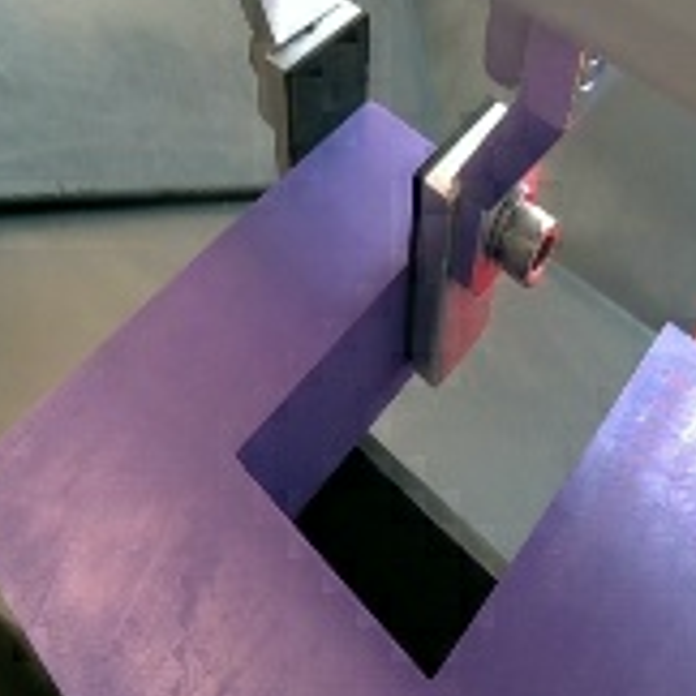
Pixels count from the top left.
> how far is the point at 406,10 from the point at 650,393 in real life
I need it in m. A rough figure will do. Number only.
0.50
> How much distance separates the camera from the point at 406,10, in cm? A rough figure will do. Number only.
57
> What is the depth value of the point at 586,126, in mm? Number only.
517
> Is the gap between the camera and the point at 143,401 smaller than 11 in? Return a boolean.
true
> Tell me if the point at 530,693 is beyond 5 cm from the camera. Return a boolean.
true
